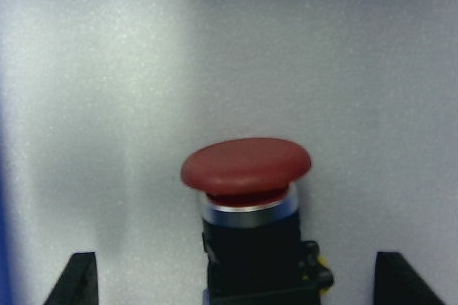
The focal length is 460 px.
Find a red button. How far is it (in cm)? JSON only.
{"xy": [238, 171], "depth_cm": 12.7}
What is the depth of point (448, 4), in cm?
15.1
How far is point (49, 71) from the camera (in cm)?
15.8
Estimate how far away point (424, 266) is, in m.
0.160
